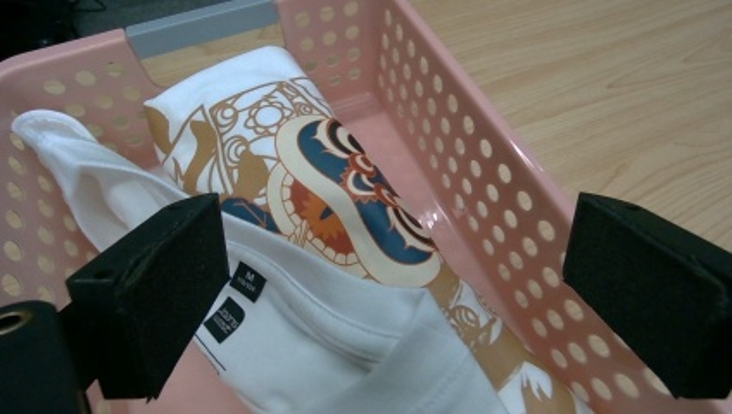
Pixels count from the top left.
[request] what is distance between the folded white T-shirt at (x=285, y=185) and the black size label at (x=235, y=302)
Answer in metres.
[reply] Looks like 0.060 m.
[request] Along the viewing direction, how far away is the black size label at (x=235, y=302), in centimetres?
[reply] It's 17.4 cm away.
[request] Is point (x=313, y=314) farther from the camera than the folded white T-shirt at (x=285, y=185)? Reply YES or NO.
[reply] NO.
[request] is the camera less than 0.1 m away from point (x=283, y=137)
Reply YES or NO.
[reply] NO.
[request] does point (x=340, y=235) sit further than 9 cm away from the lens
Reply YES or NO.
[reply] YES.
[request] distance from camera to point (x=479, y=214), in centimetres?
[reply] Its depth is about 19.4 cm.
